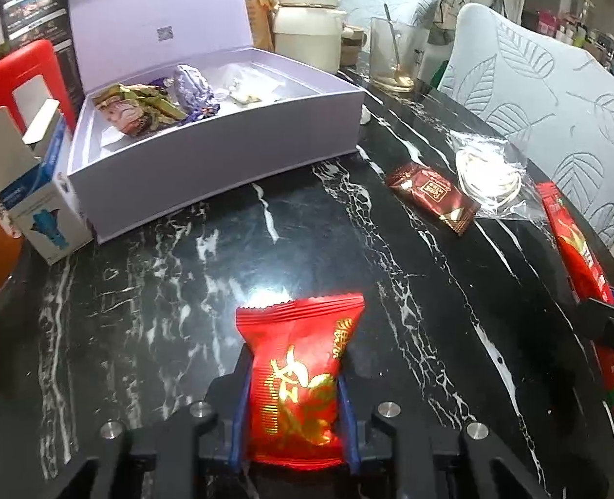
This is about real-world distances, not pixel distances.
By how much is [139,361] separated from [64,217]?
0.110 metres

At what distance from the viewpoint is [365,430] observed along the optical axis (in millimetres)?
69

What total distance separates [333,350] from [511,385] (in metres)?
0.113

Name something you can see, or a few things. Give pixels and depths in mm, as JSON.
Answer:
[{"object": "open lilac cardboard box", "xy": [214, 160], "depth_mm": 185}, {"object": "small blue-white carton", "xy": [48, 218], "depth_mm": 138}, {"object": "glossy black marble table", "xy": [175, 287], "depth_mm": 153}]

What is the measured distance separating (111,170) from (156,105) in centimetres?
15.1

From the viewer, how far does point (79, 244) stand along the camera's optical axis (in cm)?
16.5

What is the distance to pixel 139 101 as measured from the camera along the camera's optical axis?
22.4 cm

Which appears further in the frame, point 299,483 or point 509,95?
point 509,95

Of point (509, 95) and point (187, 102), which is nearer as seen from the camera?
point (187, 102)

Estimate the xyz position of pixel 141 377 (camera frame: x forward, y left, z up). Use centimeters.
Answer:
(11.8, 7.9, -6.0)

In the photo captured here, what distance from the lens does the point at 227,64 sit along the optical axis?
326mm

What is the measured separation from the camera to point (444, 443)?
62 mm

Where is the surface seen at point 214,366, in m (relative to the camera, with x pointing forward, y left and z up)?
(0.126, 0.043, -0.054)

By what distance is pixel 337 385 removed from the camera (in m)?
0.091

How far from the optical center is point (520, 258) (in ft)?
0.603

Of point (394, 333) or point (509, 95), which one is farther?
point (509, 95)

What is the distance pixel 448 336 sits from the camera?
142 millimetres

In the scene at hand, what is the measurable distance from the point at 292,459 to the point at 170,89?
363 millimetres
